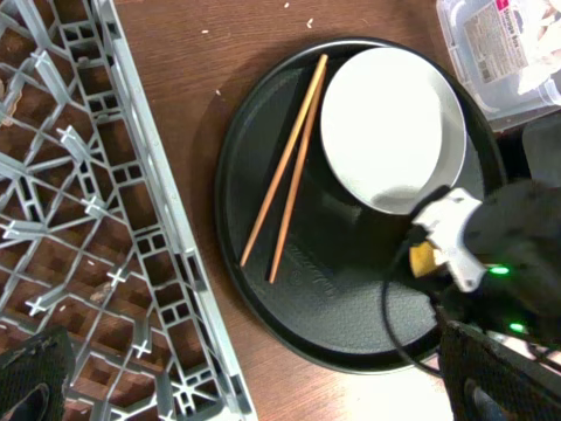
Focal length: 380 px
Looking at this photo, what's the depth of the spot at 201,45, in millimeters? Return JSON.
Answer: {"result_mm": 386}
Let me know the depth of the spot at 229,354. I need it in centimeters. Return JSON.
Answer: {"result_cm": 27.1}
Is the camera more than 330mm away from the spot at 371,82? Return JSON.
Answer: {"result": true}
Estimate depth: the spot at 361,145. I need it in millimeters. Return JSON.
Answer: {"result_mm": 433}
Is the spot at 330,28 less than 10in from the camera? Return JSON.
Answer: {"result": false}
